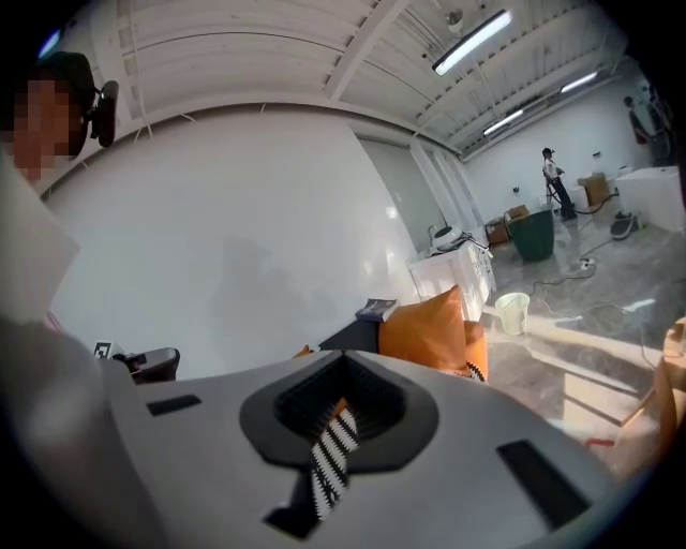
> checking depth order, the surface at (340, 287) or the surface at (384, 137) nearer the camera?
Measured from the camera, the closer of the surface at (340, 287) and the surface at (384, 137) is the surface at (340, 287).
> I want to know how far the surface at (393, 135) is from the camera. Measure in m.
The depth of the surface at (393, 135) is 2.02 m.
> Find the depth of the surface at (424, 186). Measure in m.
The surface at (424, 186) sits 2.34 m from the camera.
> From where this photo was taken, how far away is the surface at (402, 262), in m?
The photo places the surface at (402, 262) at a depth of 1.39 m.
> Which sits closer to the camera, the surface at (413, 252) or the surface at (383, 125), in this frame?
Comparing how far the surface at (413, 252) and the surface at (383, 125) are from the camera, the nearer is the surface at (413, 252).
